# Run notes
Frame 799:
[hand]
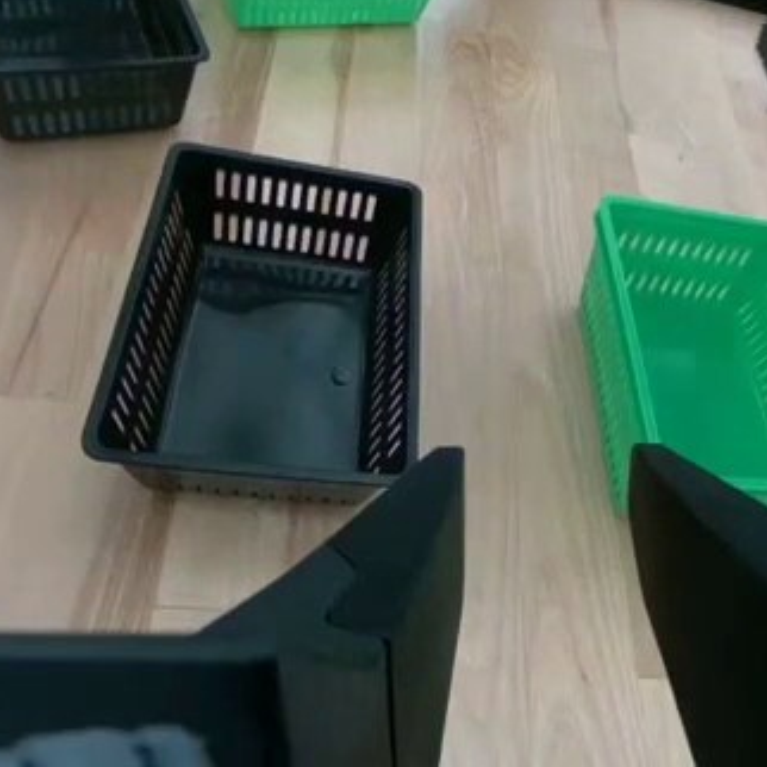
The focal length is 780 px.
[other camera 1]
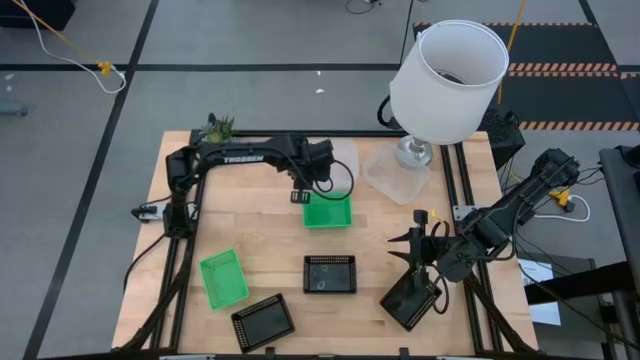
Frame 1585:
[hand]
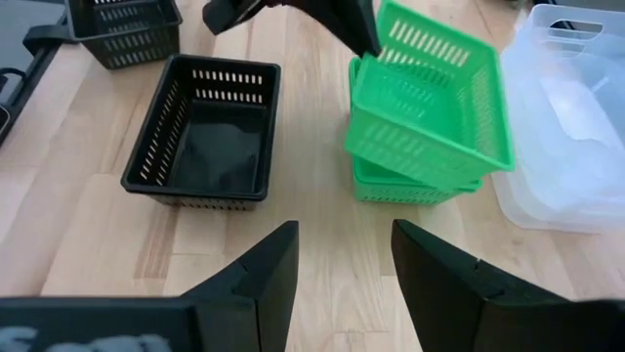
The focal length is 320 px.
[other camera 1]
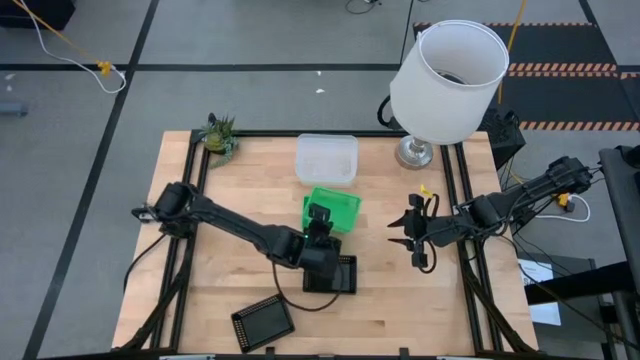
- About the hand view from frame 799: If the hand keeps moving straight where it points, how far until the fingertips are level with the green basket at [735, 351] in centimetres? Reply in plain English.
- The green basket at [735, 351]: 29 cm.
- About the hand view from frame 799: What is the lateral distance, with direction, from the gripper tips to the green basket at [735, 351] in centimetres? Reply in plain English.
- Something like 13 cm right.
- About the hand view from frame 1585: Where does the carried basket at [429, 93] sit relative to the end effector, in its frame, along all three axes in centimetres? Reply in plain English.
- It needs 9 cm right, 3 cm up and 21 cm forward.
